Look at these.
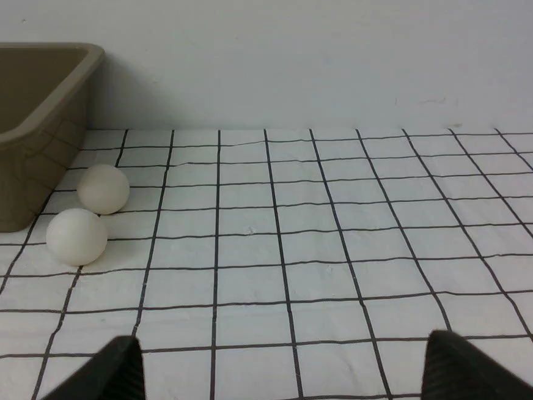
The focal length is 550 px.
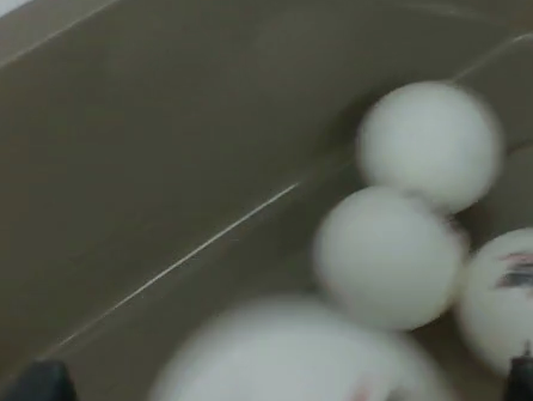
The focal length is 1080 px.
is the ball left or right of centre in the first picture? Left.
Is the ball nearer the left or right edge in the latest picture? Right.
